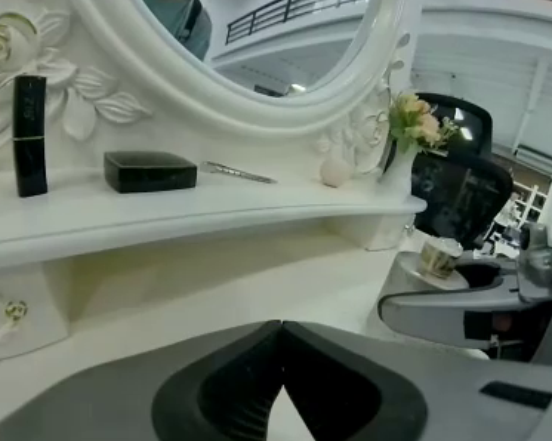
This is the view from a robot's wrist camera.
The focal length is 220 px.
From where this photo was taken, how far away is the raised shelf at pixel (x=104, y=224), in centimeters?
10.3 centimeters

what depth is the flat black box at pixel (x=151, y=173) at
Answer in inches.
5.8 inches

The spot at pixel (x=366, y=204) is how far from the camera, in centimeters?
25.8 centimeters

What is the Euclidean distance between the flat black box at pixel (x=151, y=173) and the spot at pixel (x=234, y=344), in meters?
0.128 meters

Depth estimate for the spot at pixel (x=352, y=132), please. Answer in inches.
14.4 inches

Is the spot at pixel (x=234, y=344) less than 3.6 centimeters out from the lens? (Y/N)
N

